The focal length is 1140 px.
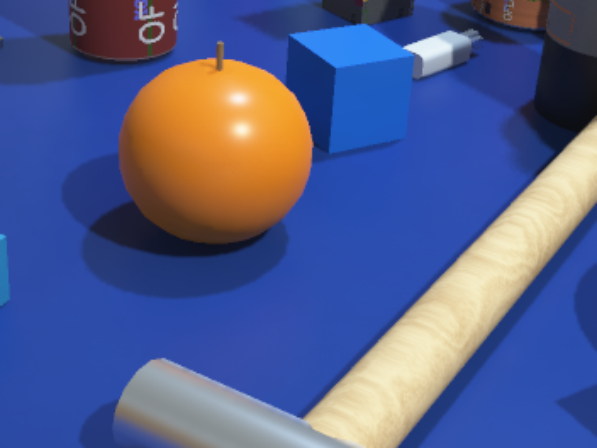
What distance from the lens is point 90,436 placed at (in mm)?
339

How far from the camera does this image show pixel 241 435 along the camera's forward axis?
0.305 meters

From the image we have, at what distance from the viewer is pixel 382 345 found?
34.3 centimetres

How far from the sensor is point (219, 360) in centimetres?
37.2

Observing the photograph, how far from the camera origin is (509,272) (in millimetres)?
386

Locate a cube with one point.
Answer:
[350, 85]

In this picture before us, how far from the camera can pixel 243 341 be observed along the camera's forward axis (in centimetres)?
38.1

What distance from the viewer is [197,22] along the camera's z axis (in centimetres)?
62.8
